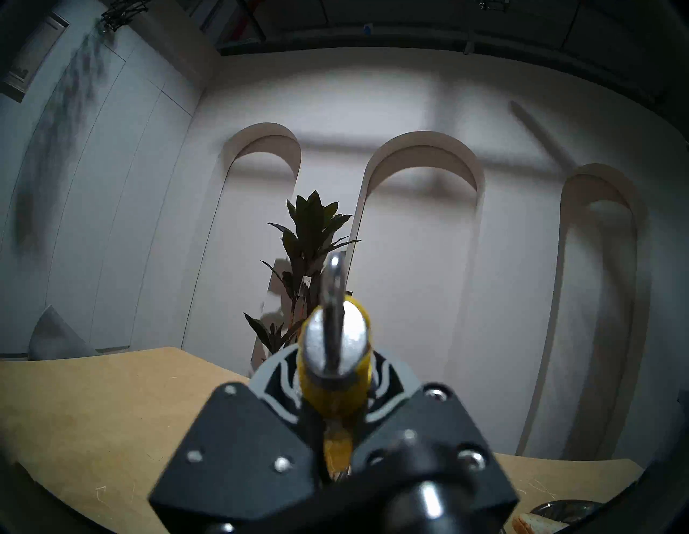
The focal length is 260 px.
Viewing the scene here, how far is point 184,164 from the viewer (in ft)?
7.153

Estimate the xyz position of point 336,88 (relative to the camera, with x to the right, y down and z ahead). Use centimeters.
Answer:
(-1.5, -139.2, 194.2)

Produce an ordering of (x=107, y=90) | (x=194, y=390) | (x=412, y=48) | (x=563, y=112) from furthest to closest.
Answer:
(x=412, y=48) > (x=563, y=112) > (x=107, y=90) > (x=194, y=390)

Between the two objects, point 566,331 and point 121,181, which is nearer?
point 566,331

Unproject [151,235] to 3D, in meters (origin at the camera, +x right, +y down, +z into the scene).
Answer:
(-1.630, -0.257, 2.123)

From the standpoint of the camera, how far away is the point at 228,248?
2.177 meters

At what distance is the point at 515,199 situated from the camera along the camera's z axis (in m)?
1.539

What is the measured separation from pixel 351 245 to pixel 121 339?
2.126 m

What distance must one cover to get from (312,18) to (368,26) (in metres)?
2.375

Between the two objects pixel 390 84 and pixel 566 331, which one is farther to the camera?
pixel 390 84

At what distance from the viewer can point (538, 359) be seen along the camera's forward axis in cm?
137.2

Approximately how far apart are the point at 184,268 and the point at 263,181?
38.52 inches

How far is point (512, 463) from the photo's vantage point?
40.5 centimetres

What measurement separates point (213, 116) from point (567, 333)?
128.47 inches

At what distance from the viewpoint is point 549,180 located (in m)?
1.503

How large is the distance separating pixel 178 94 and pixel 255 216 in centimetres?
128.1

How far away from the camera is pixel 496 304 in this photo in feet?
4.858

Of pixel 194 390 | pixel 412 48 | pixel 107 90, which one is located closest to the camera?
pixel 194 390

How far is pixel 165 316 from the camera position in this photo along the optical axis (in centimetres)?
203.0

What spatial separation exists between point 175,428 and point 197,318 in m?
2.059

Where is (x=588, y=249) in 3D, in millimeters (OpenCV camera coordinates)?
(1730, -106, 1542)

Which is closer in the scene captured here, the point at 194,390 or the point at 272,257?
the point at 194,390

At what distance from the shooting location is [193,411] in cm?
40.5
